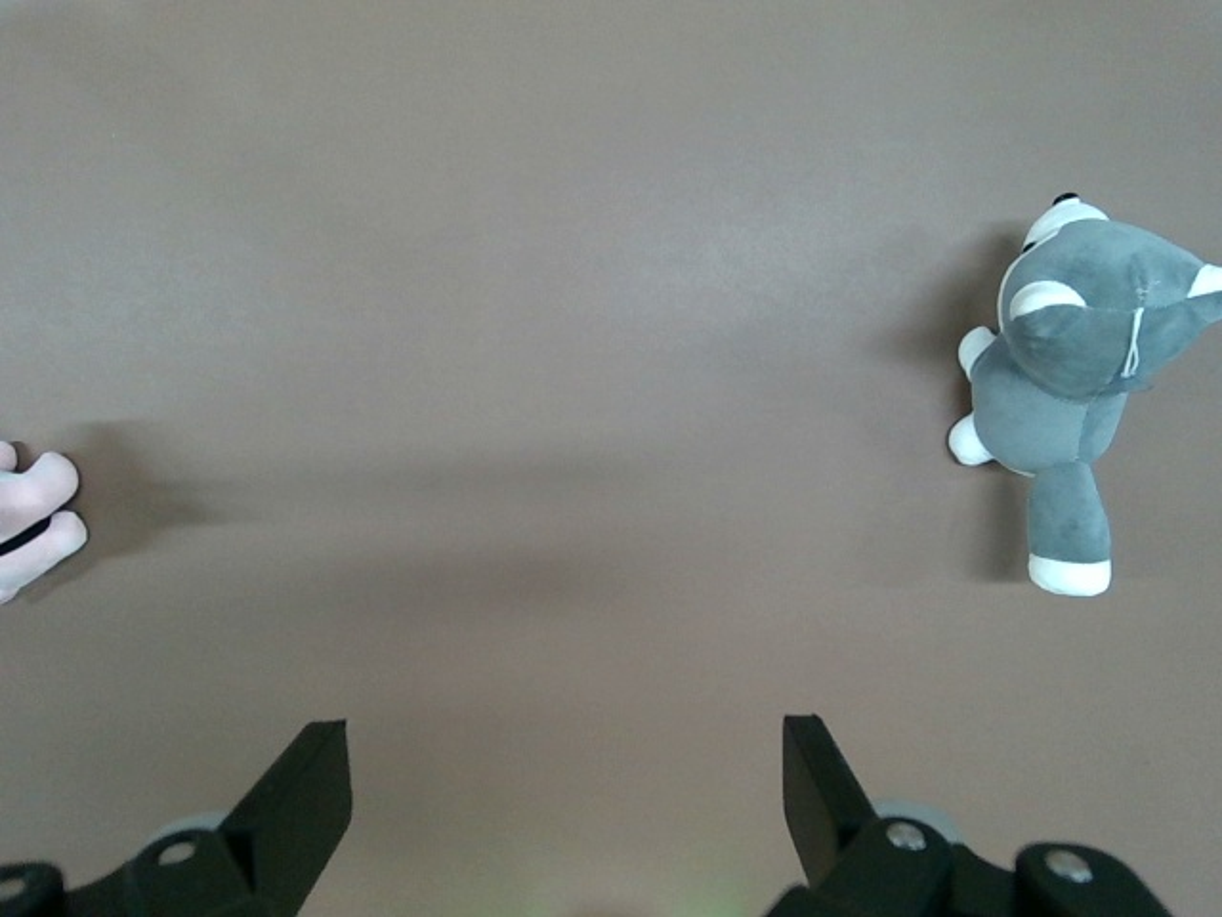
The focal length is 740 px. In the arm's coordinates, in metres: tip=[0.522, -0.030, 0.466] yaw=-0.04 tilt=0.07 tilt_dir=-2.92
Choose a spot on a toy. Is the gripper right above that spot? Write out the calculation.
Toy: pixel (1100, 300)
Where the gripper would land: (634, 457)
Gap right in the image ≈ 0.290 m
Gap up in the image ≈ 0.114 m
Image right, in the arm's axes = (cos(yaw), sin(yaw)) = (cos(-0.04), sin(-0.04)) = (0.999, -0.040)
Image up, in the arm's axes = (-sin(yaw), cos(yaw)) = (0.040, 0.999)
Move = gap right × image right + gap up × image up = 0.290 × (0.999, -0.040) + 0.114 × (0.040, 0.999) = (0.294, 0.102) m
Target = tip + move = (0.522, -0.030) + (0.294, 0.102) = (0.816, 0.072) m
Length of the move = √(0.294² + 0.102²) = 0.311 m
Lined up (within 0.02 m)? 0.311 ≥ 0.02, so no
